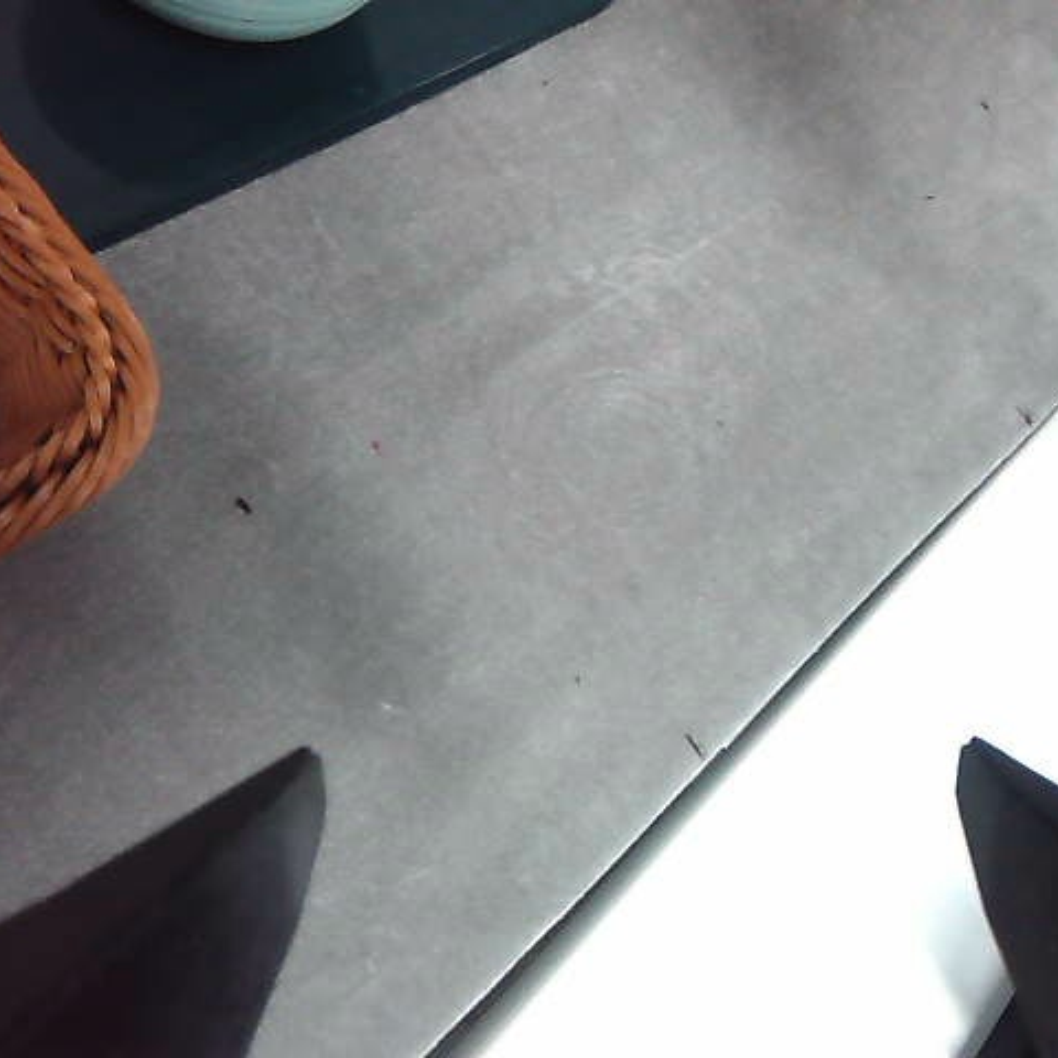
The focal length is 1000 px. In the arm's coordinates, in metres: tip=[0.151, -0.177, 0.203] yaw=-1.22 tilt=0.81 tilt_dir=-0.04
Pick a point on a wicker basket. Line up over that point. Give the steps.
Wicker basket: pixel (38, 358)
Spot straight below the gripper: (409, 858)
Gap right in the image ≈ -0.103 m
Gap up in the image ≈ 0.108 m
Image right, in the arm's axes = (cos(yaw), sin(yaw)) = (cos(-1.22), sin(-1.22)) = (0.344, -0.939)
Image up, in the arm's axes = (-sin(yaw), cos(yaw)) = (0.939, 0.344)
Move = gap right × image right + gap up × image up = -0.103 × (0.344, -0.939) + 0.108 × (0.939, 0.344) = (0.066, 0.134) m
New position = tip + move = (0.151, -0.177) + (0.066, 0.134) = (0.217, -0.043) m
Distance to move = √(0.066² + 0.134²) = 0.149 m
Already lined up (within 0.02 m)? 0.149 ≥ 0.02, so no
